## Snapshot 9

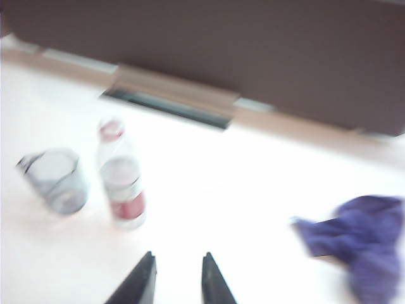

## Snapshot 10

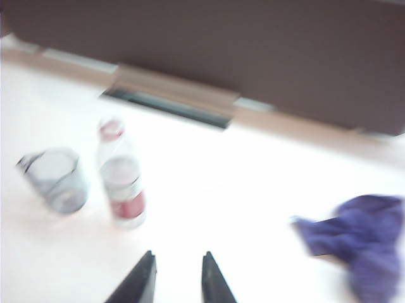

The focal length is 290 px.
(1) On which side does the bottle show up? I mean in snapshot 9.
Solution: left
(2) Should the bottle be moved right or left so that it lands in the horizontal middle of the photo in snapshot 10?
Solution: right
